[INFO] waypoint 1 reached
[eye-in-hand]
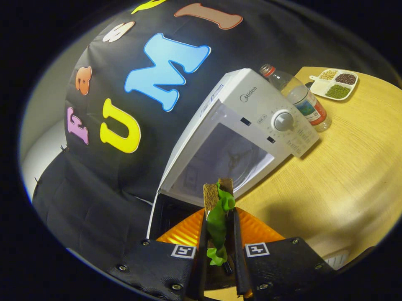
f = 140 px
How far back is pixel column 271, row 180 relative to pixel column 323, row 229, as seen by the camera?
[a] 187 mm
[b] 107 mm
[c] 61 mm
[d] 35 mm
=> a
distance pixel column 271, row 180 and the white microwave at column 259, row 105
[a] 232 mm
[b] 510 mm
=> a
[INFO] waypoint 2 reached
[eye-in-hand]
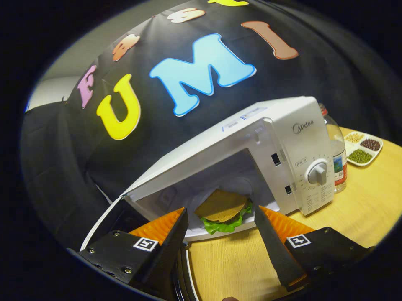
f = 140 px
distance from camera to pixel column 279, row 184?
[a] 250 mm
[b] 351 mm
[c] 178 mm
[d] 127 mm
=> c
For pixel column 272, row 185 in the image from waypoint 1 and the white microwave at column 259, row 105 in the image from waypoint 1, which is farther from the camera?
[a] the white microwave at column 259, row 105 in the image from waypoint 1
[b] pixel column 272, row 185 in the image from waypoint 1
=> b
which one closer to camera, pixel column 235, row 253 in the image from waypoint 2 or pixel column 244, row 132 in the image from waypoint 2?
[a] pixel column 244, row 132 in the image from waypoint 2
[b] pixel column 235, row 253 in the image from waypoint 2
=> a
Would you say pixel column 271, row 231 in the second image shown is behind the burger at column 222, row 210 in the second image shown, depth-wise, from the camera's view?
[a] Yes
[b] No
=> b
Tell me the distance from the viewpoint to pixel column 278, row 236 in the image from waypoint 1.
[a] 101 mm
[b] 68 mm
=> b
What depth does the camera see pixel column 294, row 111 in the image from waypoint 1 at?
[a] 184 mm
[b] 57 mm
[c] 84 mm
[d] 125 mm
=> a
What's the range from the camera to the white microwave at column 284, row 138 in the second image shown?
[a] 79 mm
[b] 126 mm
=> b
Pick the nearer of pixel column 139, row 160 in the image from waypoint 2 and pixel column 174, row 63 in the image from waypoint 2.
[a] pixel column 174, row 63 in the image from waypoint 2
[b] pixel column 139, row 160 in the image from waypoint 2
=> a
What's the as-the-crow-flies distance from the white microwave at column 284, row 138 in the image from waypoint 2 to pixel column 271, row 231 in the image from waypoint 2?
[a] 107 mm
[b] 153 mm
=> a
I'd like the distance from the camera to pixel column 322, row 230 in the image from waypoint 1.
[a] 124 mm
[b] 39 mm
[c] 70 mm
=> a
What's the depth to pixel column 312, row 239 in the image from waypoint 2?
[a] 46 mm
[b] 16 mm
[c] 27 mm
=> a
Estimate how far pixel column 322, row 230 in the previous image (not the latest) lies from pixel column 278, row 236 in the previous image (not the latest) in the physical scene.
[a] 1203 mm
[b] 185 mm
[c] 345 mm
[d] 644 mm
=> b
